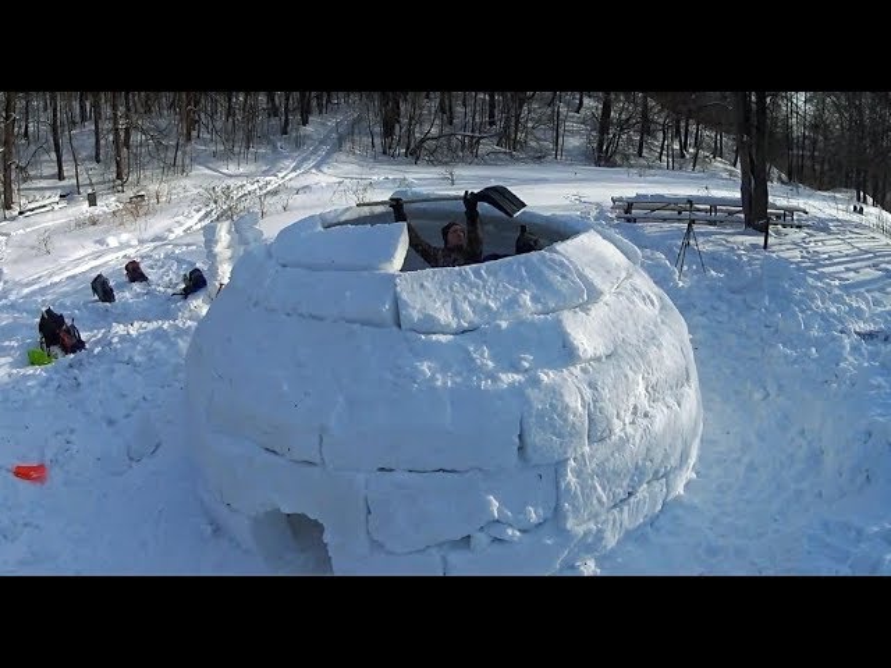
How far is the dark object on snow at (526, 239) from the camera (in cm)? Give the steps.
Endpoints: (523, 224), (523, 254)
Physical size ≈ 26.1 cm
Size in the image = 254 - 224 = 30 px
Focal length ≈ 780 px
Distance = focal length × physical size / size in the image = 780 × 26.1 / 30 = 678.6 cm
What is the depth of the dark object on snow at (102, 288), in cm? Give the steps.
Endpoints: (97, 274), (112, 302)
Physical size ≈ 39.8 cm
Size in the image = √((112 - 97)² + (302 - 274)²) = 32 px
Distance = focal length × physical size / size in the image = 780 × 39.8 / 32 = 970.1 cm
